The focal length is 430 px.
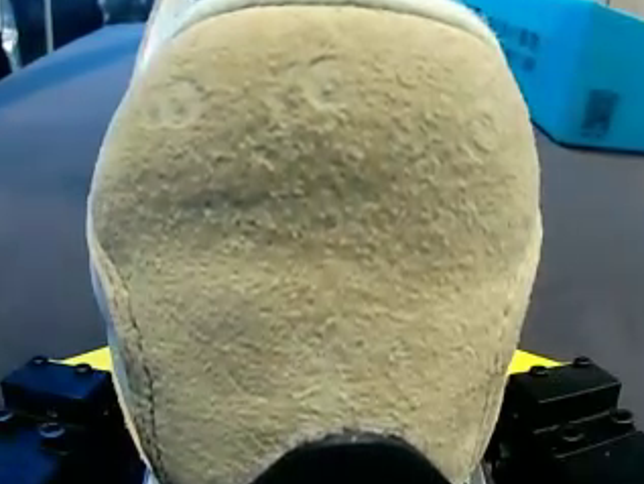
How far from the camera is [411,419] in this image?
2.46 inches

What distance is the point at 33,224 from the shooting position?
7.75 inches

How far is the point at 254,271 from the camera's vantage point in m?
0.058

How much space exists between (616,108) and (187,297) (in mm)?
434

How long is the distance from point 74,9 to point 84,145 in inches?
76.59

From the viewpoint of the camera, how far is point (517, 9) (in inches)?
15.68

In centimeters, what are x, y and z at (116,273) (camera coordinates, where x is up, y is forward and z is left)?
(-0.6, 6.2, 3.2)

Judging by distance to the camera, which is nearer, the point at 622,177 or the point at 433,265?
the point at 433,265

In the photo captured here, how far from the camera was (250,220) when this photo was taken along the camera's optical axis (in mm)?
57

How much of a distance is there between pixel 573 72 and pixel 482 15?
21.9 cm

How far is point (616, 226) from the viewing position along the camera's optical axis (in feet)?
0.796

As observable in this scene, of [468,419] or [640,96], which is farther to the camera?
[640,96]

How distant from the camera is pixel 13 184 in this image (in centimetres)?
22.6

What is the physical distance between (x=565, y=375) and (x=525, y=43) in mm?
430

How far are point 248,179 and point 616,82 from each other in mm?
414

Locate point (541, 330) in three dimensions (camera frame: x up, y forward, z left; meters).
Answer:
(-0.042, 0.169, -0.096)

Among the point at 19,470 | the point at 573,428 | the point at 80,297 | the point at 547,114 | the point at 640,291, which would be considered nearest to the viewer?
the point at 19,470

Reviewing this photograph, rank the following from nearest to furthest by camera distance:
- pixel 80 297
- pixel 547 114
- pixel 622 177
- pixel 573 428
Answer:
pixel 573 428 → pixel 80 297 → pixel 622 177 → pixel 547 114

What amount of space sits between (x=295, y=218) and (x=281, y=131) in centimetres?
1.2

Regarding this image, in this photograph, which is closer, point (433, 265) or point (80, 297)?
point (433, 265)

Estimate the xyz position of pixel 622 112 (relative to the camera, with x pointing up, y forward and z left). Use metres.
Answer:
(0.117, 0.336, -0.302)

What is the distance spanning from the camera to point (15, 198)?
0.214 m

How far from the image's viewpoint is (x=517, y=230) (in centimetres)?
6.4
